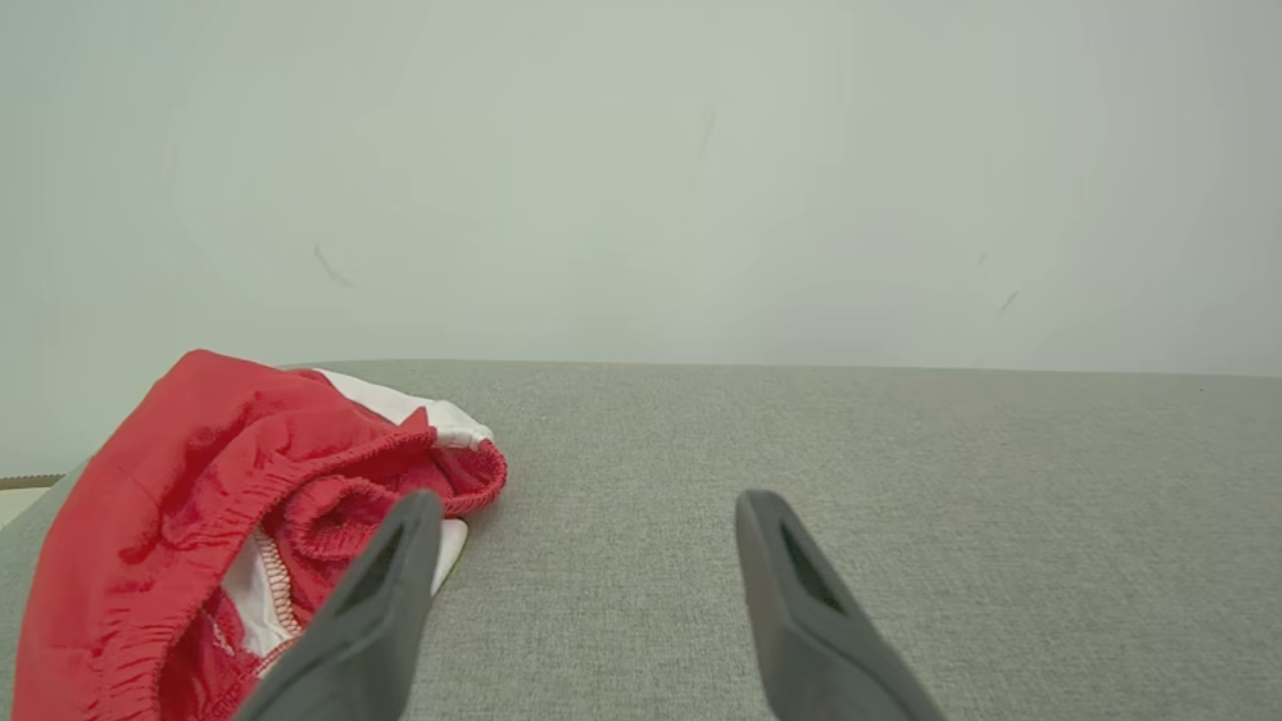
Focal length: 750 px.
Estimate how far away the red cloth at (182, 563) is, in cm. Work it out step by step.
True size ≈ 14.6 cm
Endpoints: (11, 713), (361, 408)
Size in pixels = √((361 - 11)² + (713 - 408)²) = 464 px
Distance = focal length × true size / size in pixels = 750 × 14.6 / 464 = 23.6 cm
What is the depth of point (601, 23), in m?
0.53
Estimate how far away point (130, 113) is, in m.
0.57
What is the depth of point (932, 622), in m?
0.24
